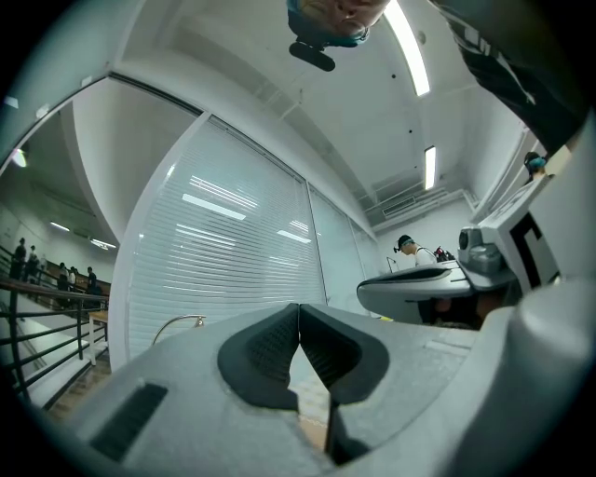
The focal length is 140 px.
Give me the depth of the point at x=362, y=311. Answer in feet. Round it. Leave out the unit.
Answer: 5
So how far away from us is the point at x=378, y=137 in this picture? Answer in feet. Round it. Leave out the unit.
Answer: 6
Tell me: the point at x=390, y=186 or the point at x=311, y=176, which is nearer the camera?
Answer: point at x=311, y=176
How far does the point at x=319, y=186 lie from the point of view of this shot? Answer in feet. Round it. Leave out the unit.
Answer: 5
